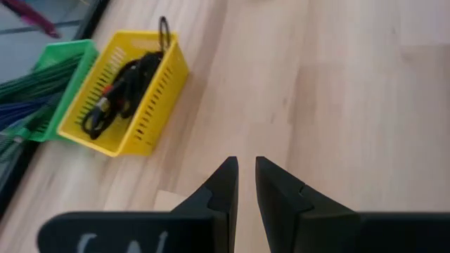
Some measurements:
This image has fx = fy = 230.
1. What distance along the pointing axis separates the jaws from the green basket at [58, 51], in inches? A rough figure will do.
To be level with the green basket at [58, 51], the gripper must still advance 11 inches.
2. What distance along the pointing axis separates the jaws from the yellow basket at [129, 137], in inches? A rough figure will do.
To be level with the yellow basket at [129, 137], the gripper must still advance 4 inches.
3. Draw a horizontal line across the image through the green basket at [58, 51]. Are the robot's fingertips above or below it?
In the image, the robot's fingertips are below the green basket at [58, 51].
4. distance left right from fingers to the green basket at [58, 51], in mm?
The TCP must translate sideways to align with the green basket at [58, 51], by 280 millimeters to the left.
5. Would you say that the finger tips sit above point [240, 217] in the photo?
Yes.
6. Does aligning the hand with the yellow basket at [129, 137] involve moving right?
No
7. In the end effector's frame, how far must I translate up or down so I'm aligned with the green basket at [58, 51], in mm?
The up/down offset of the green basket at [58, 51] from the tool axis, in gripper coordinates, is 48 millimeters up.
